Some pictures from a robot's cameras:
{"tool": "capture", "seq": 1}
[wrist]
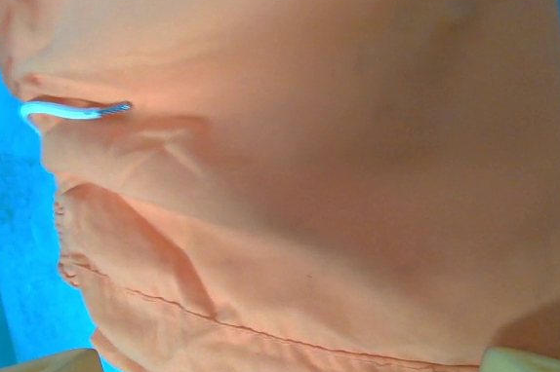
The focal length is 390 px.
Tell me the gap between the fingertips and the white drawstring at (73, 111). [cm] 16.2 cm from the fingertips.
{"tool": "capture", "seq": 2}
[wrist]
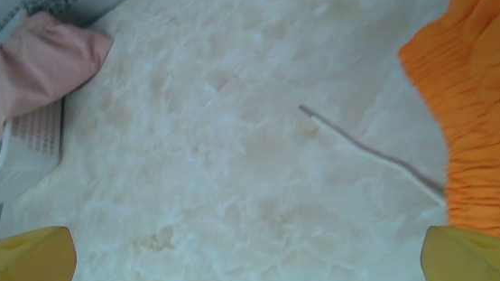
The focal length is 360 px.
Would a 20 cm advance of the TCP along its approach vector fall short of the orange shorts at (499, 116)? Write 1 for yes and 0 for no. 0
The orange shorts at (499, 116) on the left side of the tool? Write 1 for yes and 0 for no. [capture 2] 0
